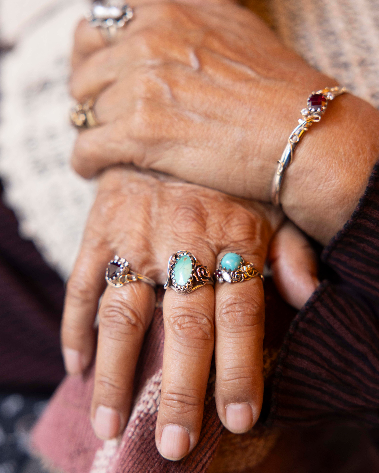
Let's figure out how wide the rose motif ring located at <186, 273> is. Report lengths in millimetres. 20
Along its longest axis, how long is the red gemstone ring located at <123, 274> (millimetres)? 23
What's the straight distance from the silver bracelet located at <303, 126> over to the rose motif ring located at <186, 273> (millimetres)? 80
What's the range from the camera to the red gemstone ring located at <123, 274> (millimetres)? 212
